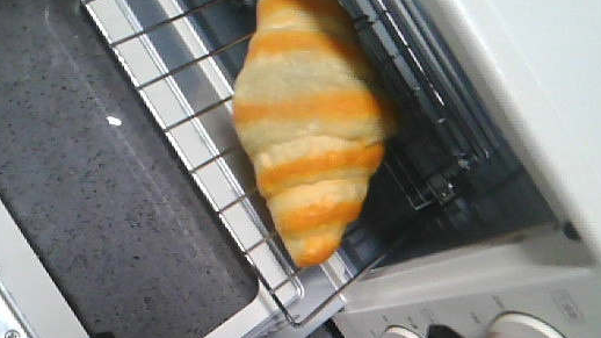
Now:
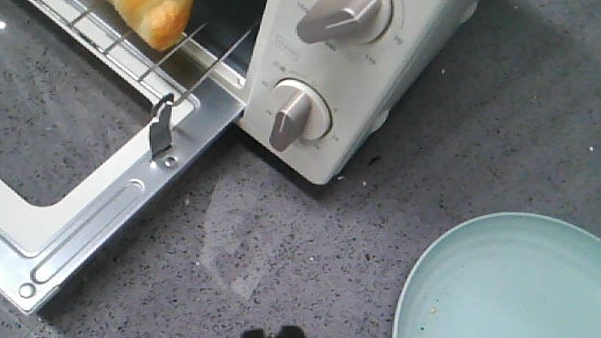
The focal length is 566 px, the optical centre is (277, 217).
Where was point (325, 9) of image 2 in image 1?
out of view
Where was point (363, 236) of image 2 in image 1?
out of view
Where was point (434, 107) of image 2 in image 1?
hidden
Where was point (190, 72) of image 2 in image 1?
hidden
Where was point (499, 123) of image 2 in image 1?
hidden
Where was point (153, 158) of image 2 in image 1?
out of view
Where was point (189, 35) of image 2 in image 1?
hidden
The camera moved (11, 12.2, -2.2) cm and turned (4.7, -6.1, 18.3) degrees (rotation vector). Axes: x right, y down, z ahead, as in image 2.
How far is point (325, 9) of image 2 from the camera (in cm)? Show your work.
Same point in image 1: out of view, so can't triangulate
Depth by eye ≈ 22.7 cm
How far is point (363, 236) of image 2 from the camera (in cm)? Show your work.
Same point in image 1: out of view, so can't triangulate
Depth by eye ≈ 36.9 cm
